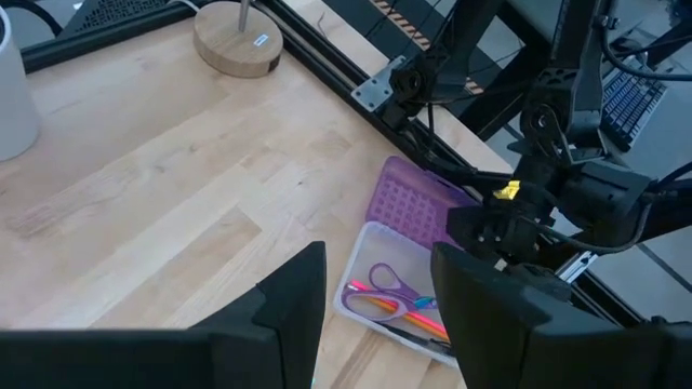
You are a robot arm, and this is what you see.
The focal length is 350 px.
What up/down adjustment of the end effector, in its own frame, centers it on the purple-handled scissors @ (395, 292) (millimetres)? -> Down by 231 millimetres.
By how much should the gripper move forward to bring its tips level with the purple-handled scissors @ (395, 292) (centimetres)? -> Approx. 31.1 centimetres.
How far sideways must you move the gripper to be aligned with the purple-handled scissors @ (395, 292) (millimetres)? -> Right by 52 millimetres.
